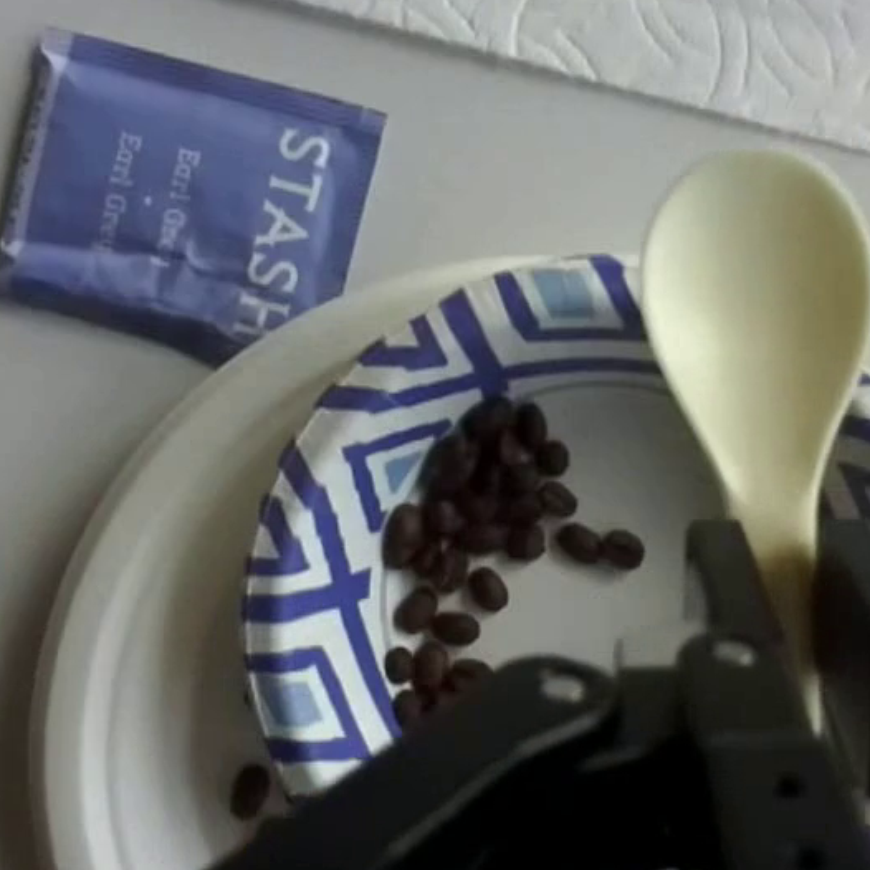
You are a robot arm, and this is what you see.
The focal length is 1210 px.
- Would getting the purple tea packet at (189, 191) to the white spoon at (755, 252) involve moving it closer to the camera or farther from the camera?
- Closer.
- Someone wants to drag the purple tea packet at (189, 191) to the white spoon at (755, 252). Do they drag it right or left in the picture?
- Right.
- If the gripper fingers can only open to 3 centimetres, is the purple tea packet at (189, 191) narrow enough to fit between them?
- Nope.
